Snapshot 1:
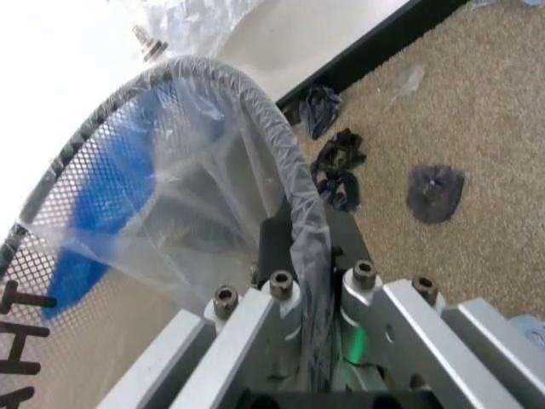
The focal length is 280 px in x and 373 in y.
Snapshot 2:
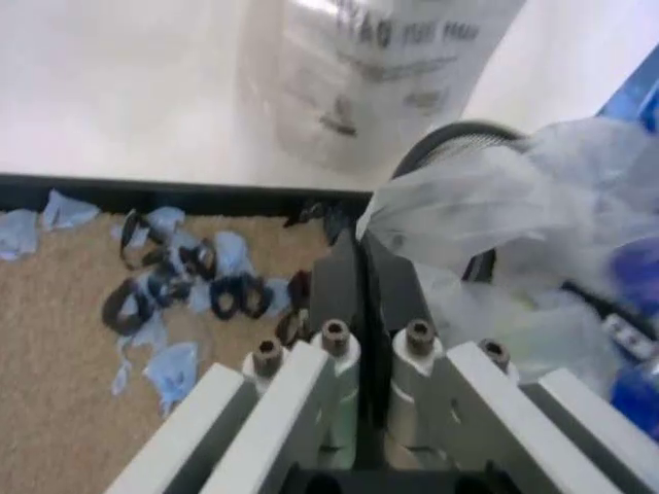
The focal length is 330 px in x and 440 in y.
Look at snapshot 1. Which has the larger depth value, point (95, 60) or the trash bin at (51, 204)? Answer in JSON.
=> {"result": "point (95, 60)"}
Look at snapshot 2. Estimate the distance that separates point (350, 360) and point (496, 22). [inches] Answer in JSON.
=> {"result_in": 17.4}
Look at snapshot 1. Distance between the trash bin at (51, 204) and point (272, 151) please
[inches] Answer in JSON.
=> {"result_in": 6.5}
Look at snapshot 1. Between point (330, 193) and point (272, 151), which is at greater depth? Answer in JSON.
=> {"result": "point (330, 193)"}
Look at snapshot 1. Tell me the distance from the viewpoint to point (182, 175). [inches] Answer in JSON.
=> {"result_in": 7.1}
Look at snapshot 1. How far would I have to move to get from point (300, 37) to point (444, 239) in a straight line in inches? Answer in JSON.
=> {"result_in": 11.3}
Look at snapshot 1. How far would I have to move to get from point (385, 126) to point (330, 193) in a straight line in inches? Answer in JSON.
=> {"result_in": 4.2}
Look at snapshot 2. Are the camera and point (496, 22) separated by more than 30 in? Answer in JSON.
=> {"result": false}
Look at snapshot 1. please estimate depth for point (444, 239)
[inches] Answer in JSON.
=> {"result_in": 12.1}
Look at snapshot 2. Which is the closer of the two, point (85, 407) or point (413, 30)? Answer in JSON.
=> {"result": "point (413, 30)"}
